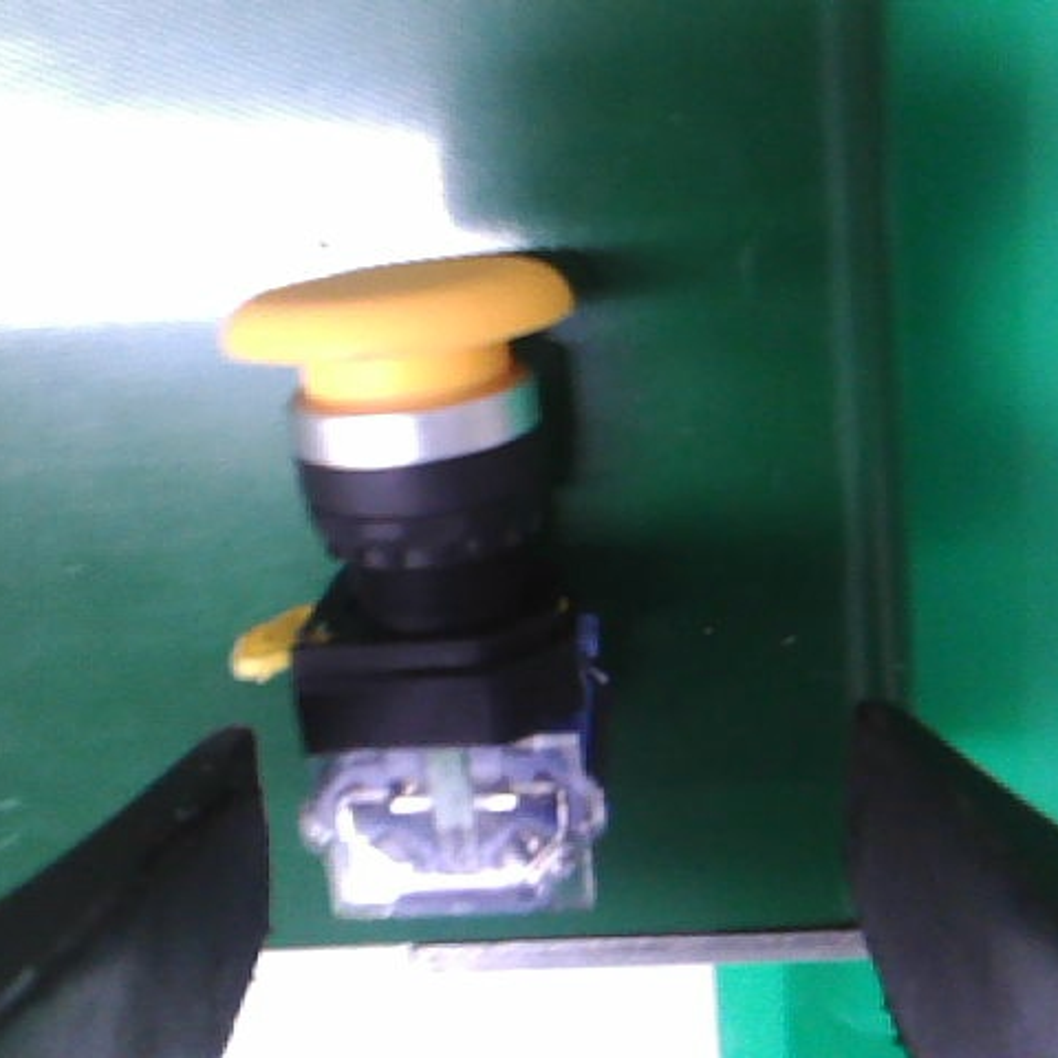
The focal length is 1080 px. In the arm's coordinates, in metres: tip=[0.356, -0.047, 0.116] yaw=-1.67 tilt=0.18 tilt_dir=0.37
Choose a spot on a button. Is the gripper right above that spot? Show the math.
Button: pixel (430, 574)
Where the gripper would land: (582, 730)
Offset right in the picture ≈ -0.017 m
Offset up in the picture ≈ 0.021 m
Picture right, in the arm's axes = (cos(yaw), sin(yaw)) = (cos(-1.67), sin(-1.67)) = (-0.099, -0.995)
Picture up, in the arm's axes = (-sin(yaw), cos(yaw)) = (0.995, -0.099)
Move = offset right × picture right + offset up × picture up = -0.017 × (-0.099, -0.995) + 0.021 × (0.995, -0.099) = (0.023, 0.015) m
Goal = tip + move = (0.356, -0.047) + (0.023, 0.015) = (0.379, -0.032) m
Length of the move = √(0.023² + 0.015²) = 0.027 m
Lined up (within 0.02 m)? 0.027 ≥ 0.02, so no
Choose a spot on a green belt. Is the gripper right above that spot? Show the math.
Green belt: pixel (1039, 331)
Where the gripper would land: (582, 730)
Offset right in the picture ≈ 0.081 m
Offset up in the picture ≈ 0.043 m
Picture right, in the arm's axes = (cos(yaw), sin(yaw)) = (cos(-1.67), sin(-1.67)) = (-0.099, -0.995)
Picture up, in the arm's axes = (-sin(yaw), cos(yaw)) = (0.995, -0.099)
Move = offset right × picture right + offset up × picture up = 0.081 × (-0.099, -0.995) + 0.043 × (0.995, -0.099) = (0.035, -0.085) m
Goal = tip + move = (0.356, -0.047) + (0.035, -0.085) = (0.391, -0.132) m
Length of the move = √(0.035² + (-0.085)²) = 0.092 m
Lined up (within 0.02 m)? 0.092 ≥ 0.02, so no
